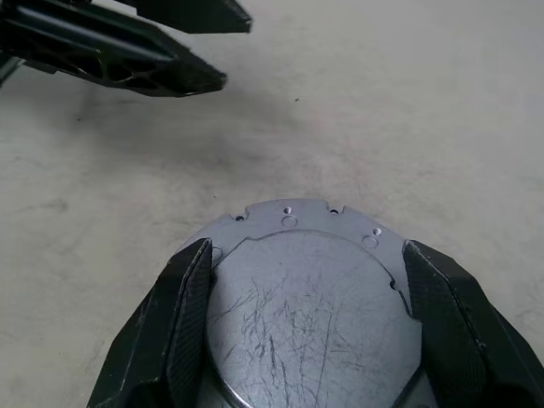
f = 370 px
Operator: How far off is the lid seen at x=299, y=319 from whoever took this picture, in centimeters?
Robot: Roughly 9.3 centimeters.
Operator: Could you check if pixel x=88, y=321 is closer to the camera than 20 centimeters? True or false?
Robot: True.
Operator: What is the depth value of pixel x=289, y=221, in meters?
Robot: Roughly 0.116 meters.
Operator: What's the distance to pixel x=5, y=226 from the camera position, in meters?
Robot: Roughly 0.129 meters.
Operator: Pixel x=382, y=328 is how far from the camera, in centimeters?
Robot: Roughly 9.1 centimeters.
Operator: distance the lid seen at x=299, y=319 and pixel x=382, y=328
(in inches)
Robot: Roughly 0.8 inches.
